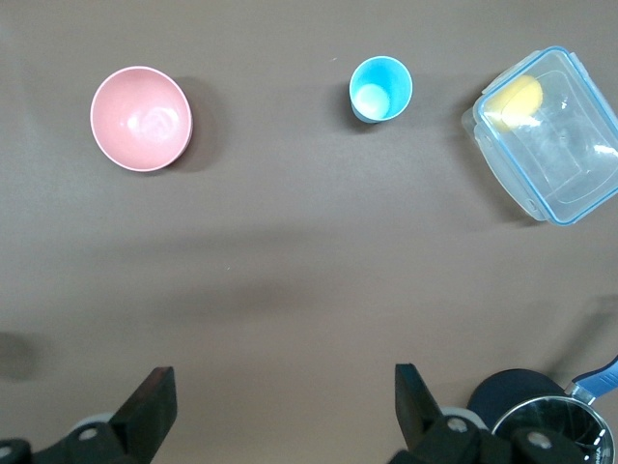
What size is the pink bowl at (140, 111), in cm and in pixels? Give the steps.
True size ≈ 13.5 cm
Edges: (141, 67), (141, 171)
Apparent size = 171 - 67 = 104 px
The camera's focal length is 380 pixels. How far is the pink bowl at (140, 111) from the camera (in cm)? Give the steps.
Depth = focal length · true size / apparent size = 380 · 13.5 / 104 = 49.3 cm
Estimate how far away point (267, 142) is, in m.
0.540
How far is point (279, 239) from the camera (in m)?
0.556
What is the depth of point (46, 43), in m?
0.529
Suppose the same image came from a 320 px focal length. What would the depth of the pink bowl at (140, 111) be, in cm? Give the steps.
Depth = focal length · true size / apparent size = 320 · 13.5 / 104 = 41.5 cm
